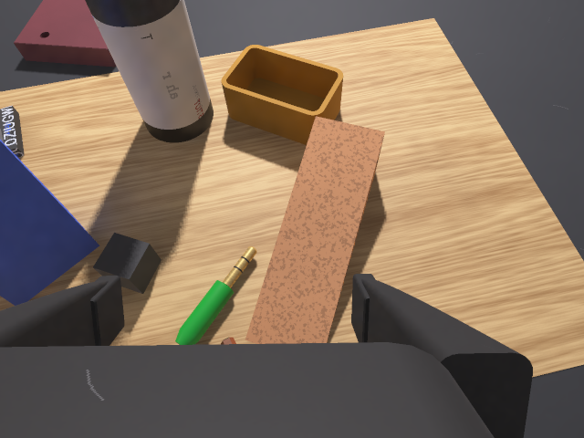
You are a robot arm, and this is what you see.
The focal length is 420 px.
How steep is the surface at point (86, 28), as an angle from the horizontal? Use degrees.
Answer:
0 degrees
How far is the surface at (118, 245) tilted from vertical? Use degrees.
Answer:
90 degrees
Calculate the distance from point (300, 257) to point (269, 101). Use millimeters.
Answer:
114 mm
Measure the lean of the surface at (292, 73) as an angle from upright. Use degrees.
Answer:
0 degrees
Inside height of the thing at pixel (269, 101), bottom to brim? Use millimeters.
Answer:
29 mm
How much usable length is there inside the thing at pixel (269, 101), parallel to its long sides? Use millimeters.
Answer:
73 mm
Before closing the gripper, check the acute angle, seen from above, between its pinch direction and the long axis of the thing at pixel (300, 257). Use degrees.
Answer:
71 degrees
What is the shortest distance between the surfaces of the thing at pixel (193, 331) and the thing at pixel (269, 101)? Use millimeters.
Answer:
94 mm
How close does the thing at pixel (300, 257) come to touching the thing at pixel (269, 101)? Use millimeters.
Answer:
10 mm
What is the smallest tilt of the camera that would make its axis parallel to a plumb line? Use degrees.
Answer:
30 degrees
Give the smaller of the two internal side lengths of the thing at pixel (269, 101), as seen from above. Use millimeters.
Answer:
43 mm
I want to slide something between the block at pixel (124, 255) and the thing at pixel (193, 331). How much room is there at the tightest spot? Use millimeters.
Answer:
36 mm
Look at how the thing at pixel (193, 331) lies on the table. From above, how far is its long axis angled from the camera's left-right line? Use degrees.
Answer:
57 degrees
